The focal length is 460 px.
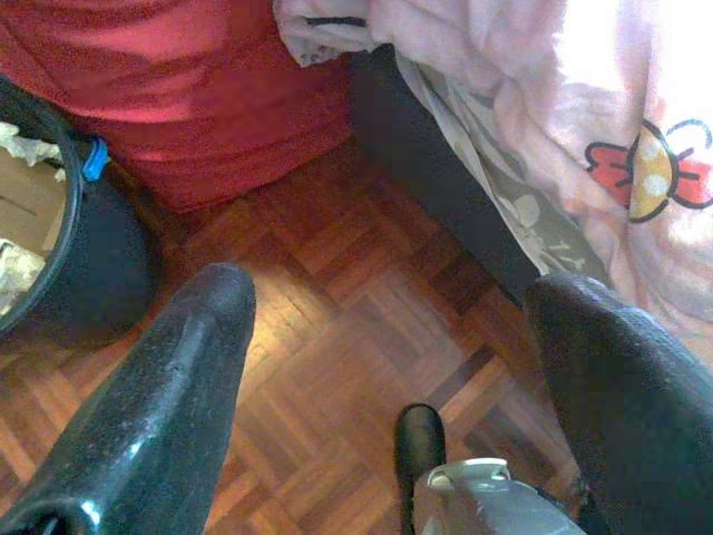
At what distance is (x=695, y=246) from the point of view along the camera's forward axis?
29.6 centimetres

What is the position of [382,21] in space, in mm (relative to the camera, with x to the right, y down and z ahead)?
(23, -211, 390)

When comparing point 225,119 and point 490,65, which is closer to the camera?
point 490,65

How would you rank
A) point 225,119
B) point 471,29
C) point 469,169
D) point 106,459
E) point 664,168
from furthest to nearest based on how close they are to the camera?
point 225,119 > point 469,169 > point 471,29 > point 664,168 > point 106,459

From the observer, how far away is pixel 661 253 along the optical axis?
31.5cm

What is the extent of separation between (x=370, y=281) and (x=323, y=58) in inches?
12.81

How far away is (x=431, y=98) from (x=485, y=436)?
0.47m

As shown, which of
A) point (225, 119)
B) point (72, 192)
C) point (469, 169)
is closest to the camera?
point (72, 192)

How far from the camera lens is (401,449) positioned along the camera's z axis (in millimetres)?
636

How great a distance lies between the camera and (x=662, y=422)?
6.2 centimetres

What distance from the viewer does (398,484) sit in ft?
2.11

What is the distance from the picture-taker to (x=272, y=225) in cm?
72.9

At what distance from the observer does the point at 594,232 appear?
372mm

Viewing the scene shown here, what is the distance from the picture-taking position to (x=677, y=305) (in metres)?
0.33

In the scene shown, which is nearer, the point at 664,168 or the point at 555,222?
the point at 664,168

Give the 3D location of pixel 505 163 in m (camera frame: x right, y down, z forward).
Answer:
(0.148, -0.101, 0.446)

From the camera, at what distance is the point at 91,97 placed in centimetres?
44.8

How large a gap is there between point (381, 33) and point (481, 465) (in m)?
0.37

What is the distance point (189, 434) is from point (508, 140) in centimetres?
35.7

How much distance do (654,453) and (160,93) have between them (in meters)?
0.53

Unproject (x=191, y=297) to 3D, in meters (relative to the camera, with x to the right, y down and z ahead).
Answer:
(-0.029, 0.006, 0.079)

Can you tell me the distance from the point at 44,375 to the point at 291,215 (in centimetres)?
43.8

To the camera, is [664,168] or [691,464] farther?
[664,168]
